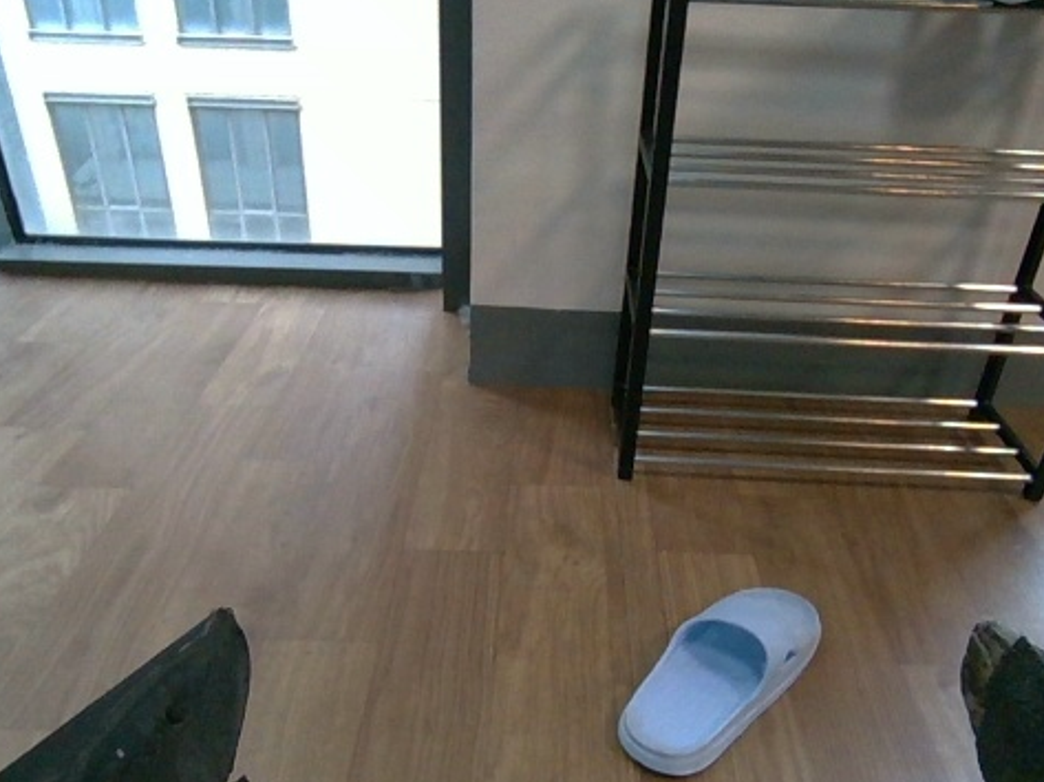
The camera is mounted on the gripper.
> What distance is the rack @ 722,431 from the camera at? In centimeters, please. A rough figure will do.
112 cm.
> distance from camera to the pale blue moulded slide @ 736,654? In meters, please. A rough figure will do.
That's 0.75 m.
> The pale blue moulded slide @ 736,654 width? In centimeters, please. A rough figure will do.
Just about 9 cm.
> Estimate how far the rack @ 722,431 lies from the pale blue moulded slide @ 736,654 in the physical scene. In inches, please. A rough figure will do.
About 17 in.
